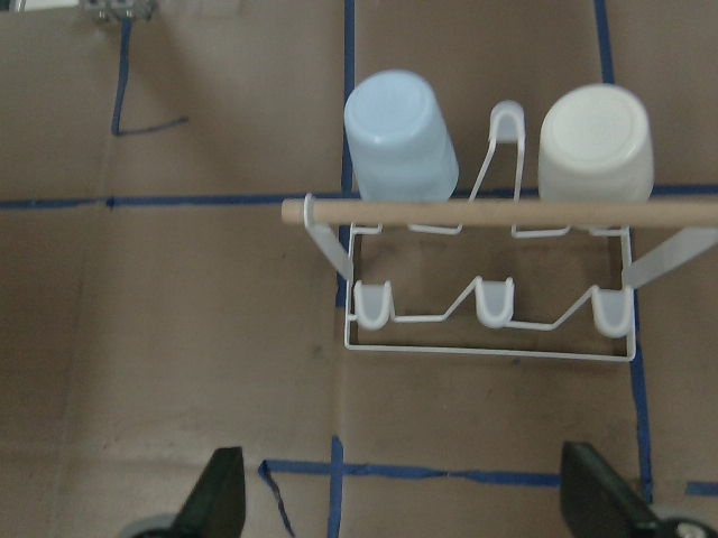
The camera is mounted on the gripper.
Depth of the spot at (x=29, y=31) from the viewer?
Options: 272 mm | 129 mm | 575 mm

575 mm

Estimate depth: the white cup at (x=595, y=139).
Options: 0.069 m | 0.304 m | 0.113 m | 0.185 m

0.304 m

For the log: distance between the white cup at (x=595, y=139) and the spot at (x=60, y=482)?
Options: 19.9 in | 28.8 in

19.9 in

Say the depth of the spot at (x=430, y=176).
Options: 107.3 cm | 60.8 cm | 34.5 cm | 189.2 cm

34.5 cm

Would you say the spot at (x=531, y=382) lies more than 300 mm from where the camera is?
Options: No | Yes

Yes

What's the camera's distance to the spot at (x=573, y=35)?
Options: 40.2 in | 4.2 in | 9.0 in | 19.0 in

19.0 in

